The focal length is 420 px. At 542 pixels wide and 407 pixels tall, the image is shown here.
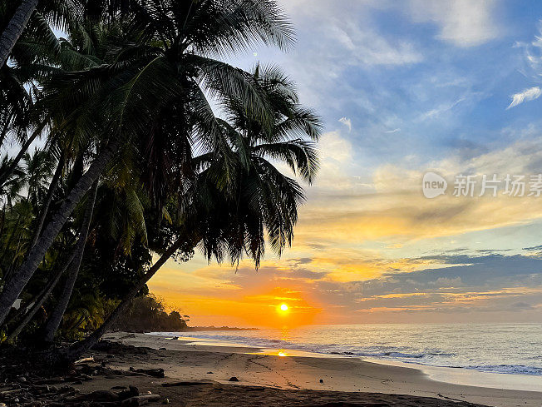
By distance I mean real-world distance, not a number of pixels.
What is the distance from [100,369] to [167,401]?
4.99 m

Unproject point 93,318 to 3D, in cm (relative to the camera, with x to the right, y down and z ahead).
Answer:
(-983, 633, 2387)

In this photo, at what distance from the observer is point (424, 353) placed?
99.8ft

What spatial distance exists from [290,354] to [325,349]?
8196 millimetres

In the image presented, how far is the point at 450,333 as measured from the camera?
2517 inches

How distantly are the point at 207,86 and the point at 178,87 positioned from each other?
2.97ft

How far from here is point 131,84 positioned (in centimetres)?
814

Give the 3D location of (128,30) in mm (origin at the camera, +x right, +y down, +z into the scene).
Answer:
(-3706, -4499, 10853)

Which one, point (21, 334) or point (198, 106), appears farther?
point (21, 334)

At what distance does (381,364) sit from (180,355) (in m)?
10.2

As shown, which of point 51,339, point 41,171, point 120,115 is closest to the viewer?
point 120,115

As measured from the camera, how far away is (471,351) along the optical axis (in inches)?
1250

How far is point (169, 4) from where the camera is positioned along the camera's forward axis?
1030 cm

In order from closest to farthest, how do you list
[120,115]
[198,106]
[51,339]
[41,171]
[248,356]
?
[120,115] < [198,106] < [51,339] < [41,171] < [248,356]

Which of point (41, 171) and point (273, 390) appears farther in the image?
point (41, 171)

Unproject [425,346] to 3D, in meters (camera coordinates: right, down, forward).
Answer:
(13.49, 12.47, 37.59)

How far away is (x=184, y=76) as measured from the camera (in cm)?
981

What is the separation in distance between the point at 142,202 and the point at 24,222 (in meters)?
6.28

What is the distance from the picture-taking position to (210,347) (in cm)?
3219

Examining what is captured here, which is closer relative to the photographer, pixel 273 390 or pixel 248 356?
pixel 273 390

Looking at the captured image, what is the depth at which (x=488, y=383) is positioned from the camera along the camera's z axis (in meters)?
15.3

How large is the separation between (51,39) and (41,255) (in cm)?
848

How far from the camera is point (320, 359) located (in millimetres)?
23365
